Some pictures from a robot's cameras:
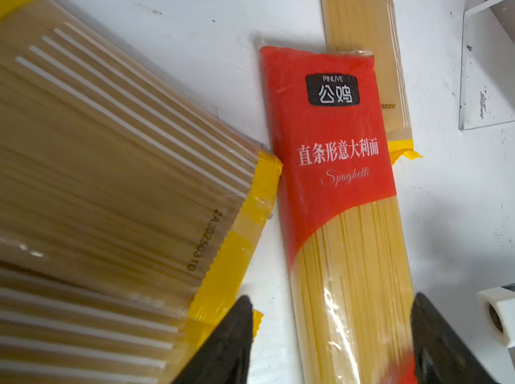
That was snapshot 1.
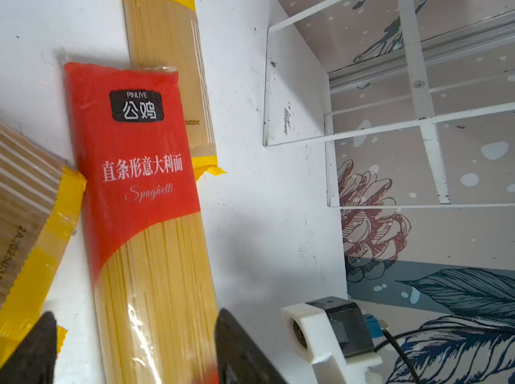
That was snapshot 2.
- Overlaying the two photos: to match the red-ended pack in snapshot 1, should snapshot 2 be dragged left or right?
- Right.
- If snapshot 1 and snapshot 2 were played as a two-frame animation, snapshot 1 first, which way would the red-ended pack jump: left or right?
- Left.
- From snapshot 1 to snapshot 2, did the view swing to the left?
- No.
